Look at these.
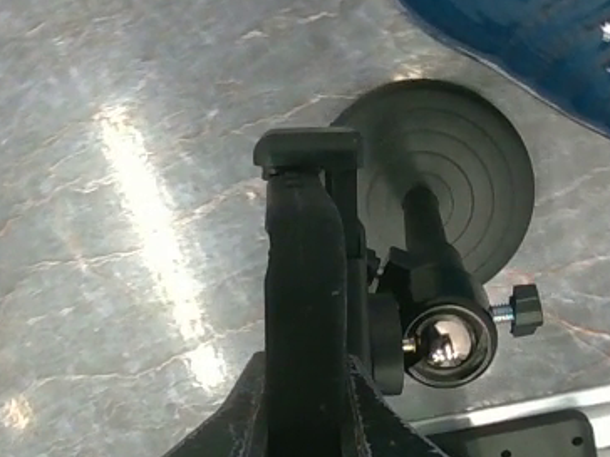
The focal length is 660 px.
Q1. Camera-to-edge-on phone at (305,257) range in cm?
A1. 10.6 cm

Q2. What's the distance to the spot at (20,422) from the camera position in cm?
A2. 39.6 cm

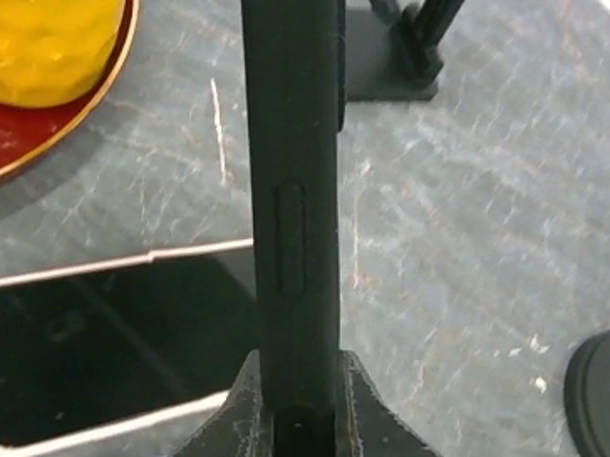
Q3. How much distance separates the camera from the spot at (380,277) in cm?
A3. 36.0 cm

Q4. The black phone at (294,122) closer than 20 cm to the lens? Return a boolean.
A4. true

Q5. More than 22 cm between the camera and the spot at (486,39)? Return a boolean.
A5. true

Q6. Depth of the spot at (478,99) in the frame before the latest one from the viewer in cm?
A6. 31.3 cm

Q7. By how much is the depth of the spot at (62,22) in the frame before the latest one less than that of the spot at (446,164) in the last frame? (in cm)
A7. 8.9 cm

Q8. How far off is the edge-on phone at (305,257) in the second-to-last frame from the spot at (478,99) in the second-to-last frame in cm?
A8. 23.2 cm

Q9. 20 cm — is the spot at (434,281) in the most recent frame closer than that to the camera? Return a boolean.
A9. false

